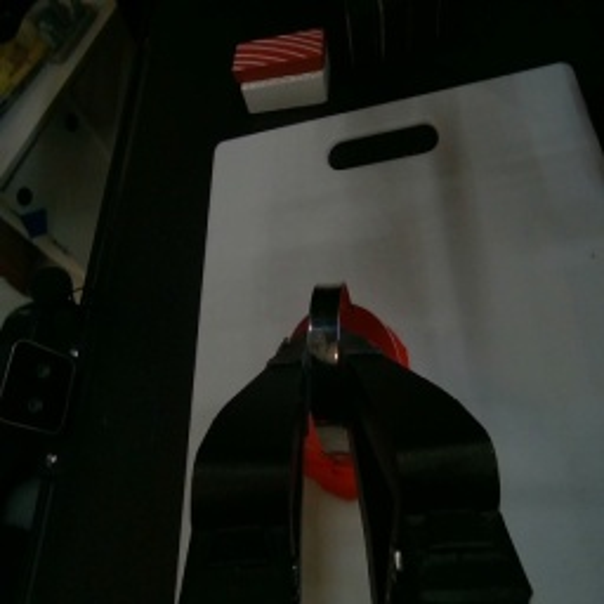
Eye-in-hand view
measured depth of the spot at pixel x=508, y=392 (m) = 0.199
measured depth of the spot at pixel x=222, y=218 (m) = 0.291
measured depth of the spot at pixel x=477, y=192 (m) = 0.246
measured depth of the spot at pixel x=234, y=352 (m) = 0.247
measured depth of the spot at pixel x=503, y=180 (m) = 0.244
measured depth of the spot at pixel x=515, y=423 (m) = 0.193
